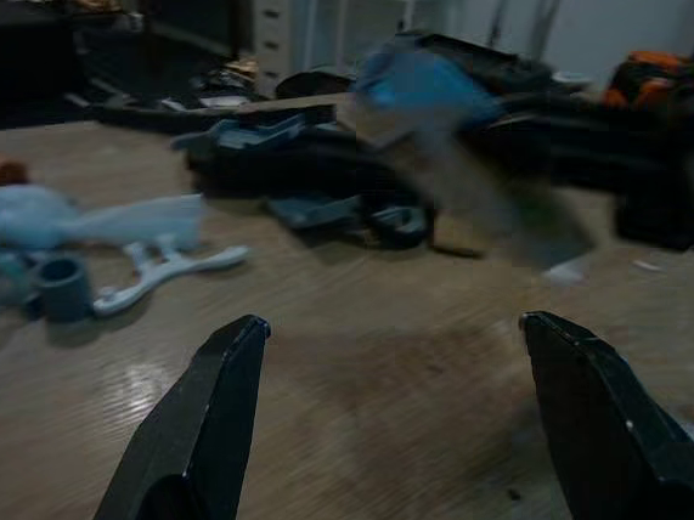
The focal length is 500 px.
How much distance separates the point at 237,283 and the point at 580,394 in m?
0.28

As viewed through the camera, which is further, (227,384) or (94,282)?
(94,282)

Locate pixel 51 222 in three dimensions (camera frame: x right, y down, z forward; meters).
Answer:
(-0.200, -0.025, 0.341)

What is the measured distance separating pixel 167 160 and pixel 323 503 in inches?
14.36

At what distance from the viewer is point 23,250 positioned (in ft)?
1.08

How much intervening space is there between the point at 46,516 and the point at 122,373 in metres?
0.08

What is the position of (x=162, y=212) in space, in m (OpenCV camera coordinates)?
(-0.132, -0.034, 0.358)

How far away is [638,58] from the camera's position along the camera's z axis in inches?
26.22

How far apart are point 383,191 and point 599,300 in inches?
7.23

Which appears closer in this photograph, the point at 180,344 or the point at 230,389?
the point at 230,389

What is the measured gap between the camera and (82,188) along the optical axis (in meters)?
0.42

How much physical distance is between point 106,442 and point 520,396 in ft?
0.70

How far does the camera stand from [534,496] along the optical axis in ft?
0.74

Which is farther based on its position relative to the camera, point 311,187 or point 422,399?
point 311,187

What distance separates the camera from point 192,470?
0.220ft

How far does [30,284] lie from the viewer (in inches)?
11.35

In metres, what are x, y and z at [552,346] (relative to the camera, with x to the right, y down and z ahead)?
(0.041, 0.017, 0.097)

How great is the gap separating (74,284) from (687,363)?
1.226 ft

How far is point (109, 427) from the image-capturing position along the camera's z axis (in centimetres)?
24.0

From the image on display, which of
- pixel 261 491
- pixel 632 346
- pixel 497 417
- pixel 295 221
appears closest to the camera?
pixel 261 491

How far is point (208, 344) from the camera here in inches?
3.74

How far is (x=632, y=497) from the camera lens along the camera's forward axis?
0.07 meters

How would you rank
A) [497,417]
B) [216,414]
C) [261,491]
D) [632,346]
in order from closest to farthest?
[216,414] < [261,491] < [497,417] < [632,346]
